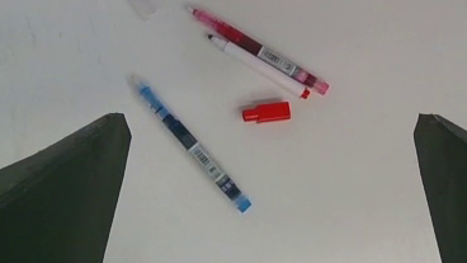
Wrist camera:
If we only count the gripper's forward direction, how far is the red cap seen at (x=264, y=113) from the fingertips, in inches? Still 4.7in.
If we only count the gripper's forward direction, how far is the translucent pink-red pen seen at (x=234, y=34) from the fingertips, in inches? Still 6.8in.
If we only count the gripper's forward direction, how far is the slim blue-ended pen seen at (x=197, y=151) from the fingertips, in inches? Still 3.7in.
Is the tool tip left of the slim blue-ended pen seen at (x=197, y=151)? nope
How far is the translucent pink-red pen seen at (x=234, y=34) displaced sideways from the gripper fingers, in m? Around 0.028m left.
